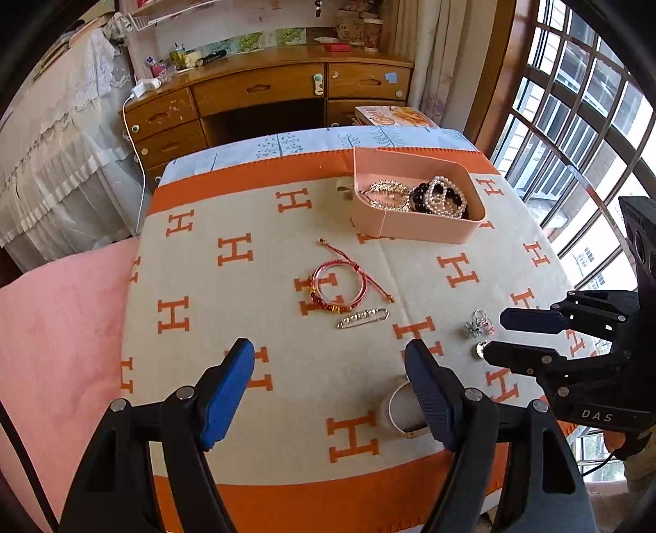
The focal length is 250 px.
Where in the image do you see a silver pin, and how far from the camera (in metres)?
[363, 318], 0.254 metres

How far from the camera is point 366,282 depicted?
27.0cm

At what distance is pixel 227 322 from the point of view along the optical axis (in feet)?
0.827

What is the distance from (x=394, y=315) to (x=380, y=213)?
112mm

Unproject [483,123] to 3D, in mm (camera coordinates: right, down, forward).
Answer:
(552, -546, 637)

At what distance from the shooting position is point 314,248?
298mm

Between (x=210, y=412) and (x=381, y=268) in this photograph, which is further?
(x=381, y=268)

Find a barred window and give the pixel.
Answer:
(574, 135)

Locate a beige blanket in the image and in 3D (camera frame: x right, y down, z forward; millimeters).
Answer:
(254, 312), at (-76, 36, 259)

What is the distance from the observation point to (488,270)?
0.927 ft

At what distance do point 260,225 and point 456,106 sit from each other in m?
0.948

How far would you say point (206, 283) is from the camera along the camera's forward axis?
10.83 inches

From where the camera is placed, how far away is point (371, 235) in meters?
0.303

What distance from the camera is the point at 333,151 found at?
0.399 m

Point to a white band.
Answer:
(400, 408)

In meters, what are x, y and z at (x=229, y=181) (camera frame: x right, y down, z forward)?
(-0.156, -0.156, 0.364)

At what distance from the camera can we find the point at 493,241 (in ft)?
1.007

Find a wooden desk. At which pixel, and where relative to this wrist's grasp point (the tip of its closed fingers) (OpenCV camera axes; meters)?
(267,86), offset (-0.216, -0.734, 0.576)

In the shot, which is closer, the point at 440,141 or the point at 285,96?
the point at 440,141

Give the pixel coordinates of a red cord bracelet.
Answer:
(338,285)

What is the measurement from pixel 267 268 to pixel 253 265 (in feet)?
0.056

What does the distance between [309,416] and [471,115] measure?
1.020 metres
